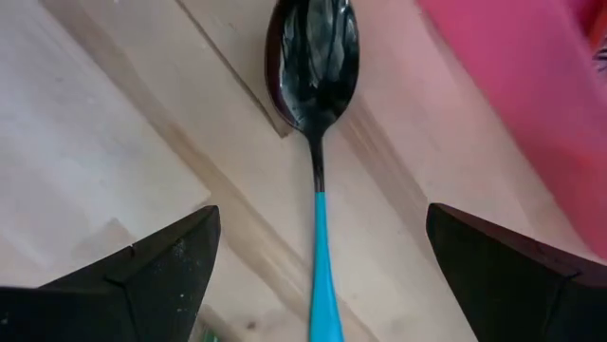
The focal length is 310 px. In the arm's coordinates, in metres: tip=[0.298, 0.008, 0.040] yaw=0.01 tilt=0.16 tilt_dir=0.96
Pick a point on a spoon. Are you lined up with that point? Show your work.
Spoon: pixel (313, 53)
Where the gripper would land: (313, 183)
Gap right in the image ≈ -0.003 m
Gap up in the image ≈ 0.060 m
Image right, in the arm's axes = (cos(yaw), sin(yaw)) = (cos(0.01), sin(0.01)) = (1.000, 0.010)
Image up, in the arm's axes = (-sin(yaw), cos(yaw)) = (-0.010, 1.000)
Move = gap right × image right + gap up × image up = -0.003 × (1.000, 0.010) + 0.060 × (-0.010, 1.000) = (-0.004, 0.060) m
Target = tip + move = (0.298, 0.008) + (-0.004, 0.060) = (0.294, 0.068) m
Distance to move = √((-0.004)² + 0.060²) = 0.060 m
Lined up (within 0.02 m)? 0.060 ≥ 0.02, so no
